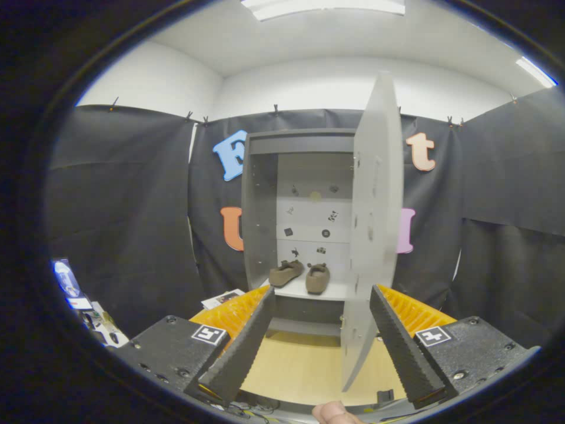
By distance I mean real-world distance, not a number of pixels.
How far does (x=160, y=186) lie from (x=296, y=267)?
103.9cm

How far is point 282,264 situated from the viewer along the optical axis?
80.1 centimetres

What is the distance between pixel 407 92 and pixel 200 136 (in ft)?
5.281

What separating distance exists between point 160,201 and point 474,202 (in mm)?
1942

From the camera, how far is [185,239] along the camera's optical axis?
4.063 ft

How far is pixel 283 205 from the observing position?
90.5cm

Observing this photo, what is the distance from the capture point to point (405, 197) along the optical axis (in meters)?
0.953

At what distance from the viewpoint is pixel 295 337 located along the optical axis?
28.34 inches

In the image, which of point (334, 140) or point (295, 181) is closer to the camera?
point (334, 140)

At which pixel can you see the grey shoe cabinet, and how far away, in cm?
(261, 206), 76.1 cm

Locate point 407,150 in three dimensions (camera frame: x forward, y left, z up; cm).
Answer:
(92.4, -72.3, 44.1)

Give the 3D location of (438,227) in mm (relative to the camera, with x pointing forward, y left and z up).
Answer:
(894, -938, -98)

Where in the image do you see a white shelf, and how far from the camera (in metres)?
(331, 290), 0.662 metres

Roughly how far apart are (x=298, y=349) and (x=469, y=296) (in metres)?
1.065

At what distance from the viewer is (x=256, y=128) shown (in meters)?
1.172

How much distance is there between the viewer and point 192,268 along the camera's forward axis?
4.144ft

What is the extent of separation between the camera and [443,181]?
0.863 meters

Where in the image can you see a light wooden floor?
(299, 365)

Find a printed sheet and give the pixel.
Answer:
(222, 298)

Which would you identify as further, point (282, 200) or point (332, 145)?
point (282, 200)

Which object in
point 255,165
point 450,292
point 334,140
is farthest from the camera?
point 450,292
